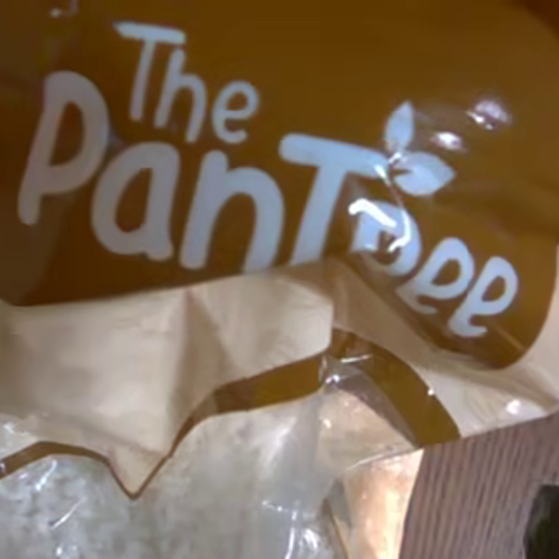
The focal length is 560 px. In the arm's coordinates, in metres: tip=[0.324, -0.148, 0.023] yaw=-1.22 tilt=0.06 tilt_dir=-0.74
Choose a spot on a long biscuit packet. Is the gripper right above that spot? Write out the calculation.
Long biscuit packet: at (270, 236)
Where the gripper would land: (238, 499)
Error right in the image ≈ 0.002 m
Error up in the image ≈ 0.055 m
Image right, in the arm's axes = (cos(yaw), sin(yaw)) = (cos(-1.22), sin(-1.22)) = (0.344, -0.939)
Image up, in the arm's axes = (-sin(yaw), cos(yaw)) = (0.939, 0.344)
Move = error right * image right + error up * image up = 0.002 * (0.344, -0.939) + 0.055 * (0.939, 0.344) = (0.052, 0.017) m
Goal = tip + move = (0.324, -0.148) + (0.052, 0.017) = (0.376, -0.131) m
Distance to move = sqrt(0.052^2 + 0.017^2) = 0.055 m
Lined up (within 0.02 m)? 0.055 >= 0.02, so no
